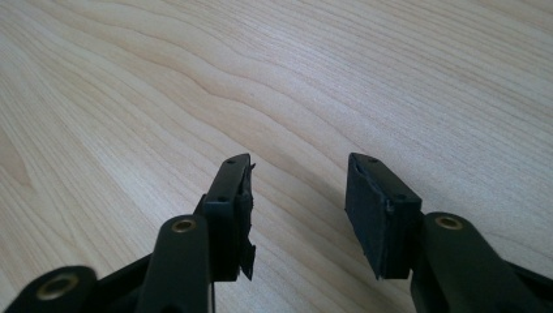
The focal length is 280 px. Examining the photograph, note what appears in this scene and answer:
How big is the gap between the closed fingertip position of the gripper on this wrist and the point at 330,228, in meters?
0.030

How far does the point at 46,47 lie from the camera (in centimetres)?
19.3

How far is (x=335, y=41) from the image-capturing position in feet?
0.482

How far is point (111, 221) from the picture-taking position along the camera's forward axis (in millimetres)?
146

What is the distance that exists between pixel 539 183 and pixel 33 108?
272 millimetres

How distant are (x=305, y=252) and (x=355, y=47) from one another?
10.3 cm

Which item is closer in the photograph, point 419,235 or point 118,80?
point 419,235

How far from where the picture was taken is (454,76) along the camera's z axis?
0.425 ft

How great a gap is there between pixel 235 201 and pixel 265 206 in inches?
2.41

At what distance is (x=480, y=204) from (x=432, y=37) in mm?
81

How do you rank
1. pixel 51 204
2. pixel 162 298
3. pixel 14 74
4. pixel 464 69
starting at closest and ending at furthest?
pixel 162 298
pixel 464 69
pixel 51 204
pixel 14 74

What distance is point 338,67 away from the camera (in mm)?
143

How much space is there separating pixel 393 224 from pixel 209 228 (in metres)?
0.046

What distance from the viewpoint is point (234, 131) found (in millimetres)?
146

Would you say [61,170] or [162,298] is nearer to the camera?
[162,298]

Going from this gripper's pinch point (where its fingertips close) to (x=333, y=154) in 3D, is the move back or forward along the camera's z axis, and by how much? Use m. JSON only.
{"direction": "forward", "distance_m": 0.020}

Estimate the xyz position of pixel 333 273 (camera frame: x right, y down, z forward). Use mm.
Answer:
(24, 49, 119)

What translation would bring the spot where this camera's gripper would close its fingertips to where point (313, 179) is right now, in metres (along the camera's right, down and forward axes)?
(0.009, 0.002, 0.019)

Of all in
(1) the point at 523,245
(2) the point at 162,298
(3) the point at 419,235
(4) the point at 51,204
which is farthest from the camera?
(4) the point at 51,204

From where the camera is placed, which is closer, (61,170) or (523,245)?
(523,245)

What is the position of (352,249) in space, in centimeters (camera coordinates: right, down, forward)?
(3.3, 3.9, 12.0)

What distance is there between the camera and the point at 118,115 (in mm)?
164

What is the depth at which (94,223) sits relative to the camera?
148 millimetres

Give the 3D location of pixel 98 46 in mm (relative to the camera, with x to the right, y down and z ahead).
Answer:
(-115, -72, 182)

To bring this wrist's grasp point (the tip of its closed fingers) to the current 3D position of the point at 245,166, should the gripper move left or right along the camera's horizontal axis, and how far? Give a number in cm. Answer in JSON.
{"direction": "left", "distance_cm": 1.9}

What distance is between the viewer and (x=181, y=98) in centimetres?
15.7

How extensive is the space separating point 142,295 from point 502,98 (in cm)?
15.2
